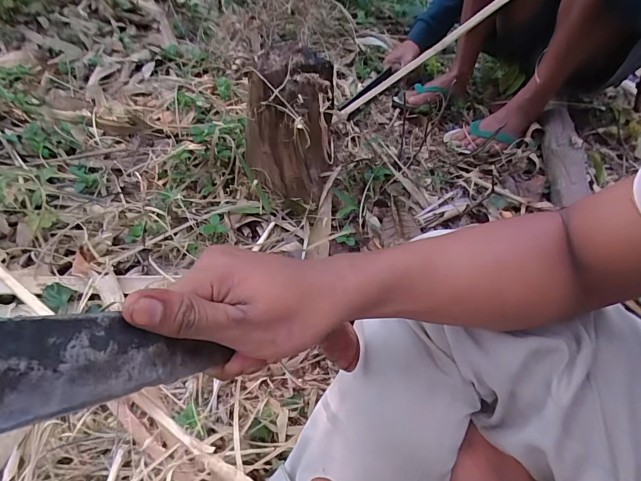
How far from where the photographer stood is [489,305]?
0.953ft

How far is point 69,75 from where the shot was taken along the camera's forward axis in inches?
39.51

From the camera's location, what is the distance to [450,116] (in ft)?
3.037

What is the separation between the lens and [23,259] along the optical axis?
653 millimetres

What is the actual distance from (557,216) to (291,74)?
43.0cm

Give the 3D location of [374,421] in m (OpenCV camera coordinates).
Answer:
(0.048, 0.158, 0.342)

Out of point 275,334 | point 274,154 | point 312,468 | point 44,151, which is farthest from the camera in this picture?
point 44,151

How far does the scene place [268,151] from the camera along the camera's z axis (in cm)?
63.5

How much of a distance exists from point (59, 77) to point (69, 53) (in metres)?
0.180

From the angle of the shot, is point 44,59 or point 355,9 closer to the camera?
point 44,59

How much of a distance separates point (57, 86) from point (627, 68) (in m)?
1.319

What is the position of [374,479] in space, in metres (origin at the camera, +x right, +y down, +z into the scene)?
(0.045, 0.200, 0.327)

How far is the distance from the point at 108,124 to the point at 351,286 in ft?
2.763

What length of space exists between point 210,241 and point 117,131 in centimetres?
42.1

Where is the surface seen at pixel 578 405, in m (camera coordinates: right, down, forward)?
(0.204, 0.131, 0.310)

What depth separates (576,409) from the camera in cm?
30.9

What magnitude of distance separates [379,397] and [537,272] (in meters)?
0.168

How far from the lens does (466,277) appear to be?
0.287 m

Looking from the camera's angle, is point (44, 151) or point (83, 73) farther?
point (83, 73)

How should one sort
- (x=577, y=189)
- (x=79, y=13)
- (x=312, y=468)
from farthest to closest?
(x=79, y=13) > (x=577, y=189) > (x=312, y=468)

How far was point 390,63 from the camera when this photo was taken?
95.0cm

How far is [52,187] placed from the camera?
76.3 cm

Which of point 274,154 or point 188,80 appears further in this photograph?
point 188,80
